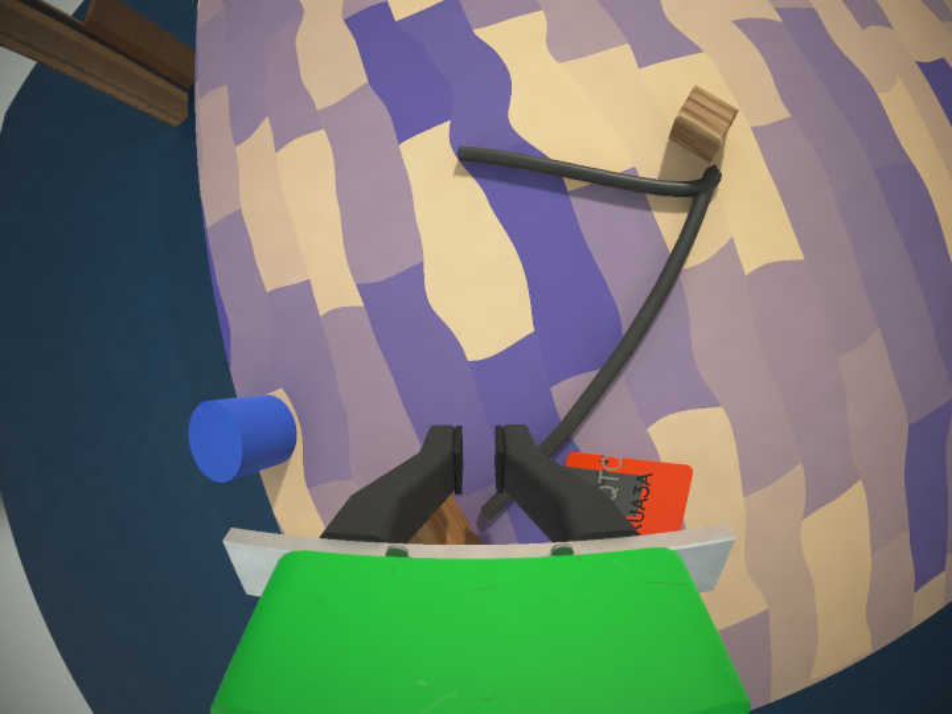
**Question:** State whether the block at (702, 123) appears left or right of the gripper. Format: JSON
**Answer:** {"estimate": "right"}

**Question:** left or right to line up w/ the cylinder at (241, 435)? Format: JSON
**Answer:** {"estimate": "left"}

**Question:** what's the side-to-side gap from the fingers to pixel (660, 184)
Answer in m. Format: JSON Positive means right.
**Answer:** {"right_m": 0.074}

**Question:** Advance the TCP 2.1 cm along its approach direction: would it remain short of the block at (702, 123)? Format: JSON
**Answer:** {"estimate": true}

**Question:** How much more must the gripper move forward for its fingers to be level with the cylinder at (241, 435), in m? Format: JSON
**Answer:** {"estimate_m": 0.018}

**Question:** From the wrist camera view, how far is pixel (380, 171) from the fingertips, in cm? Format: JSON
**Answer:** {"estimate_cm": 13.8}

